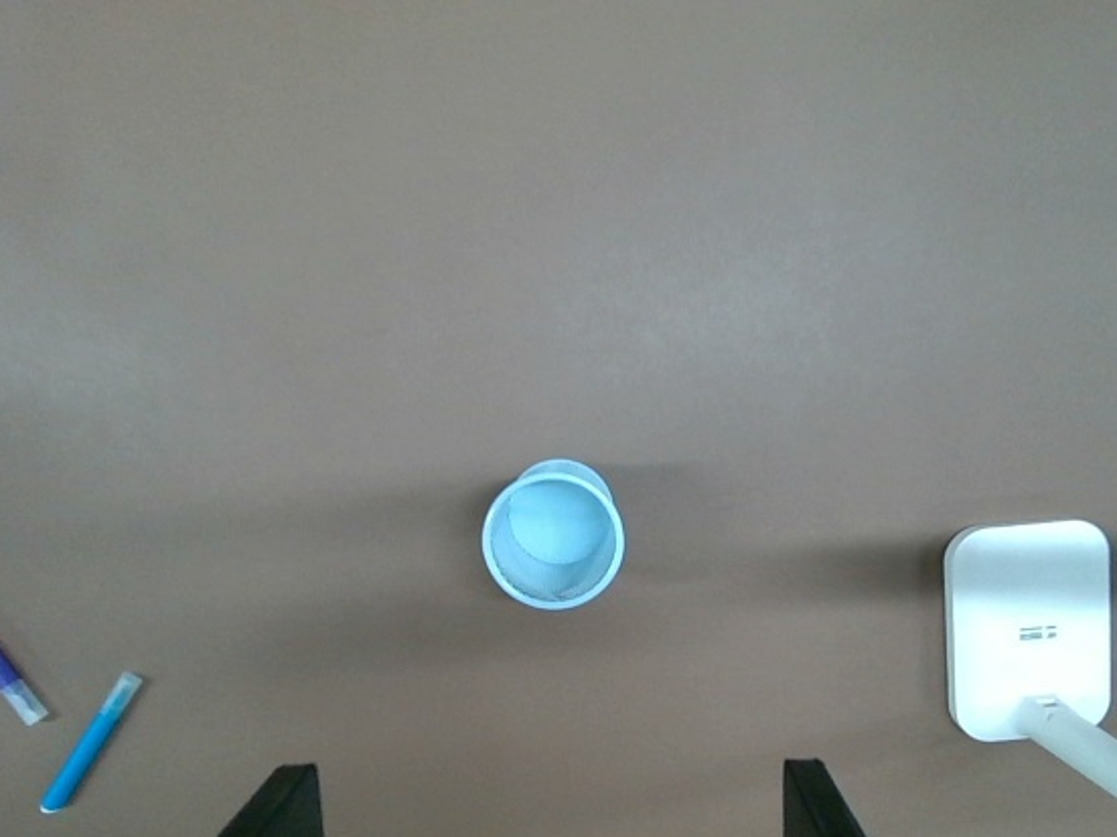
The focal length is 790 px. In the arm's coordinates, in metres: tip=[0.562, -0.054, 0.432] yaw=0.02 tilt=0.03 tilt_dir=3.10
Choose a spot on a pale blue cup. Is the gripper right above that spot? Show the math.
Pale blue cup: at (552, 527)
Spot straight below the gripper: (599, 504)
Gap right in the image ≈ -0.035 m
Gap up in the image ≈ -0.017 m
Image right, in the arm's axes = (cos(yaw), sin(yaw)) = (cos(0.02), sin(0.02)) = (1.000, 0.020)
Image up, in the arm's axes = (-sin(yaw), cos(yaw)) = (-0.020, 1.000)
Move = gap right * image right + gap up * image up = -0.035 * (1.000, 0.020) + (-0.017) * (-0.020, 1.000) = (-0.035, -0.018) m
Target = tip + move = (0.562, -0.054) + (-0.035, -0.018) = (0.527, -0.072) m
Length of the move = sqrt((-0.035)^2 + (-0.018)^2) = 0.039 m
Lined up (within 0.02 m)? 0.039 >= 0.02, so no
